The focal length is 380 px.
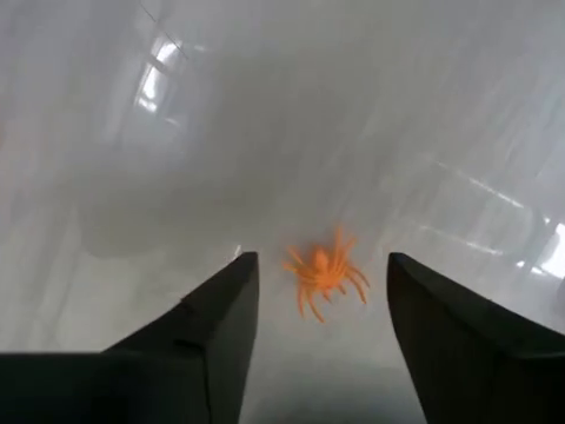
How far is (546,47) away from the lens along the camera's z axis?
128mm

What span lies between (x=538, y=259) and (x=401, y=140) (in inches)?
3.15

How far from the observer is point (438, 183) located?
0.136 m

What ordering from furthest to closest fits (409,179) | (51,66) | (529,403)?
1. (409,179)
2. (51,66)
3. (529,403)

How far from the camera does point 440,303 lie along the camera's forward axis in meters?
0.076

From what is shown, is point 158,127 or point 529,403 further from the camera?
point 158,127

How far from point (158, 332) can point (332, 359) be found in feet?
0.335

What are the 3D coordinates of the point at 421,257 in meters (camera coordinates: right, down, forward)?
(0.053, 0.017, 0.143)

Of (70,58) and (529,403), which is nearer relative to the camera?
(529,403)

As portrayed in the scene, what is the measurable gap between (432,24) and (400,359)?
0.126 m

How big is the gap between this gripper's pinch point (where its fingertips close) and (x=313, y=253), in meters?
0.028

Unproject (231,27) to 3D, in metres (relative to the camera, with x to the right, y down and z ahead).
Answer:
(-0.015, -0.054, 0.113)

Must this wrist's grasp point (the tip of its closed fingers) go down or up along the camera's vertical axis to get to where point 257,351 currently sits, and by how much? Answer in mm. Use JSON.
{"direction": "down", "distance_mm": 34}

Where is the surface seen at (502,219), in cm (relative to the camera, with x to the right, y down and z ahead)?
(8.5, 0.3, 14.4)

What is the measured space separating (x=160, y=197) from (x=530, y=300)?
0.501 feet

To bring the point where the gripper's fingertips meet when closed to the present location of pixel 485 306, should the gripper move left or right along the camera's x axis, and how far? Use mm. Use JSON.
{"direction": "right", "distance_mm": 25}

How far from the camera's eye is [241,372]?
3.38 inches

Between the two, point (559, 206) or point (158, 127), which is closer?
point (158, 127)

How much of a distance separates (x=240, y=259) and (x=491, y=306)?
59 millimetres

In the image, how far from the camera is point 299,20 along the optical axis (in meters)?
0.115

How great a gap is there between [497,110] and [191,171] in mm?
107

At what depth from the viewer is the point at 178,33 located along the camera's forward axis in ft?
0.365

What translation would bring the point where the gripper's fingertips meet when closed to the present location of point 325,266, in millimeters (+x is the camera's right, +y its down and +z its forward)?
(1, 2, 28)

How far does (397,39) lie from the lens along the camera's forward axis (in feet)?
0.394

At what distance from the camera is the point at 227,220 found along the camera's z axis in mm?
129

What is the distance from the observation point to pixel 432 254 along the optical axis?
14.4cm

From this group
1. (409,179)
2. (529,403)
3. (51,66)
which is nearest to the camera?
(529,403)
